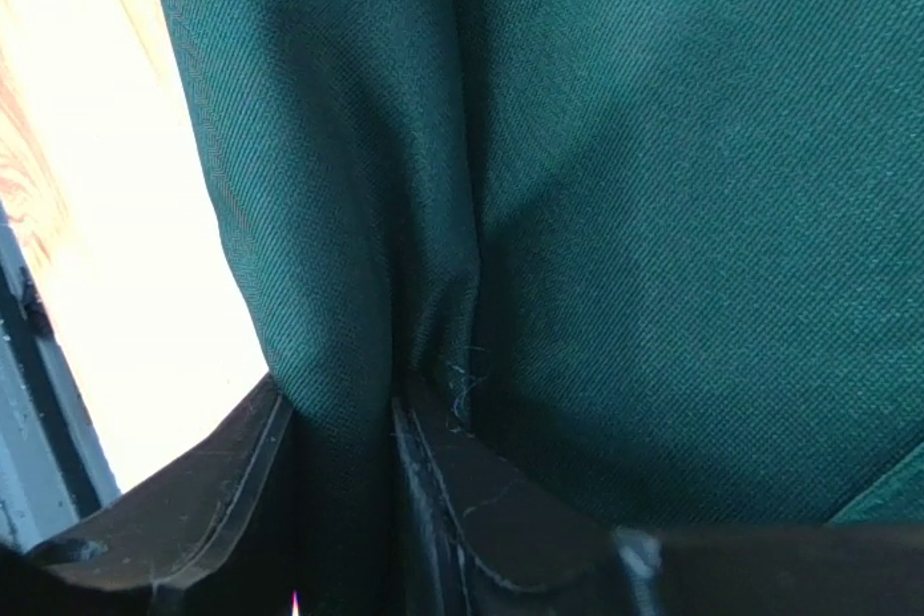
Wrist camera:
left/right shift for the green cloth at (703,100)	Right: 4.3 cm.
the green cloth at (703,100) camera distance	10.5 cm.
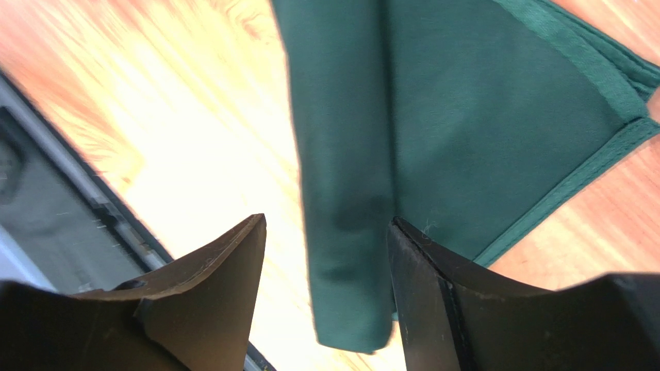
left/right shift for the green cloth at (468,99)	Right: 6.6 cm.
the green cloth camera distance	15.3 cm.
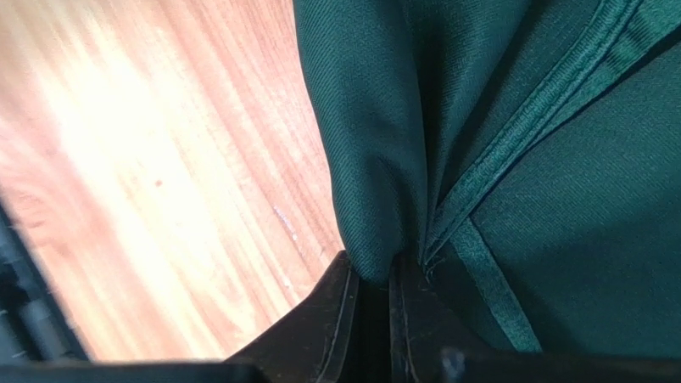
left/right shift for the green cloth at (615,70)	Right: 5.6 cm.
the green cloth camera distance	12.5 cm.
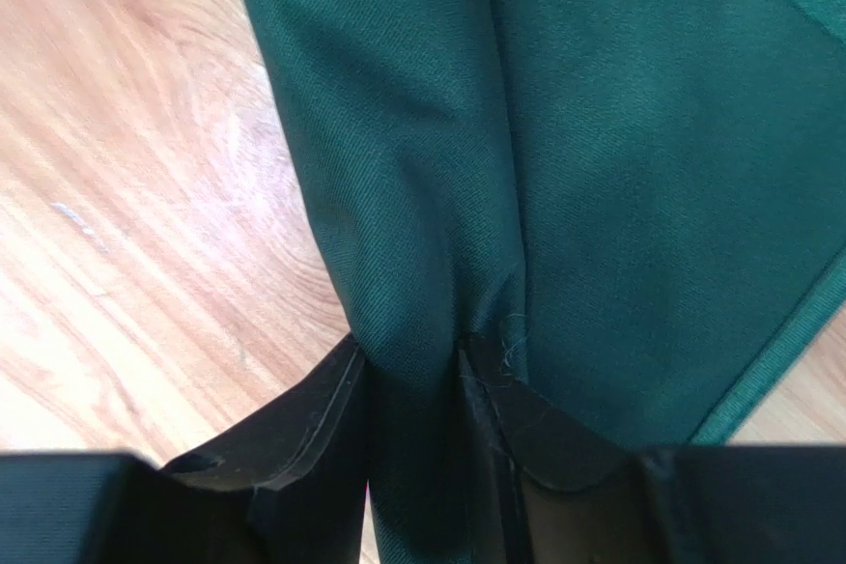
left/right shift for the green cloth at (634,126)	Right: 4.9 cm.
the green cloth camera distance	13.8 cm.
